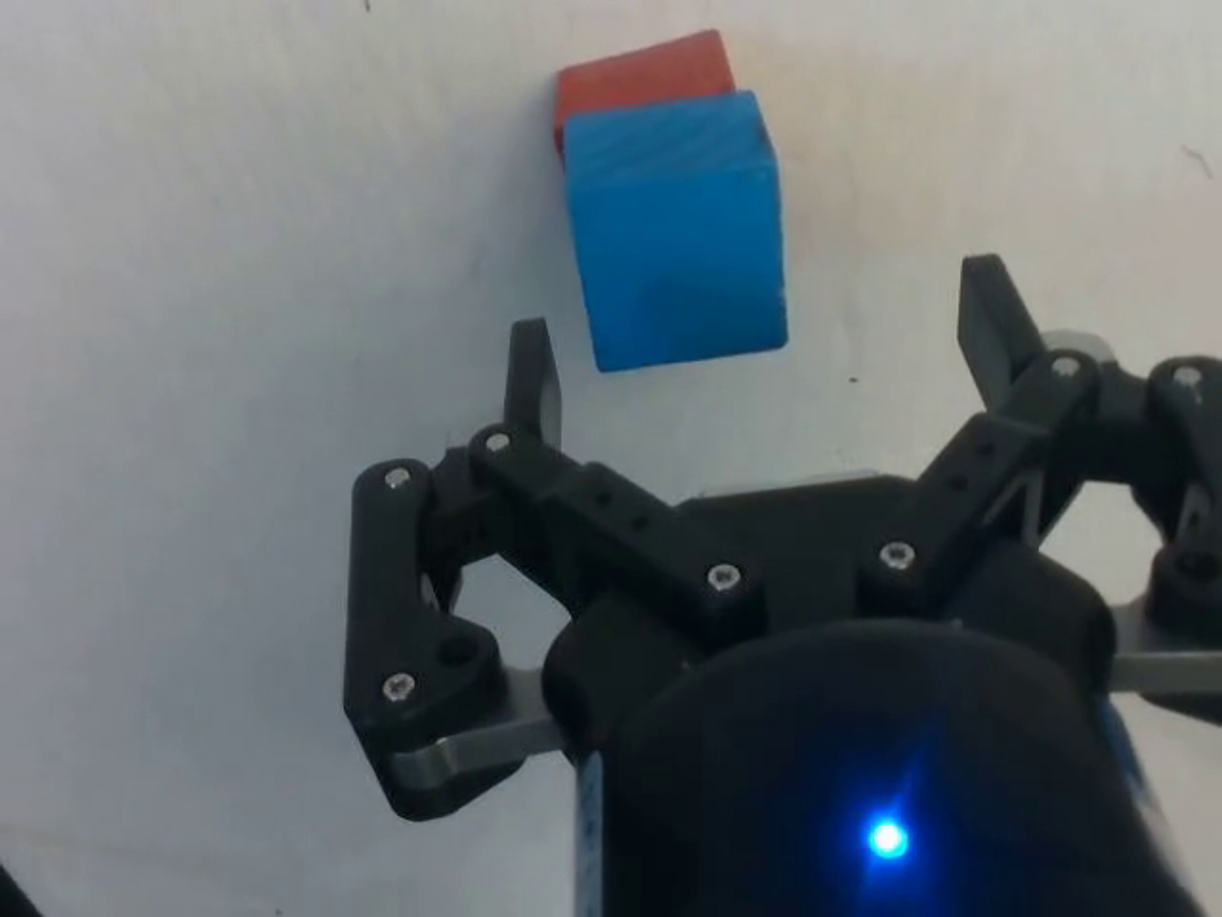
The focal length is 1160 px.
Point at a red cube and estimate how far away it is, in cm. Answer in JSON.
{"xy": [684, 67], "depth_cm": 31.5}
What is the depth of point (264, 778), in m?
0.530
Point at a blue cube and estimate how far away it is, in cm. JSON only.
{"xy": [673, 180], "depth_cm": 26.2}
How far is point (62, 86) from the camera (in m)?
0.344
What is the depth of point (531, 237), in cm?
37.3
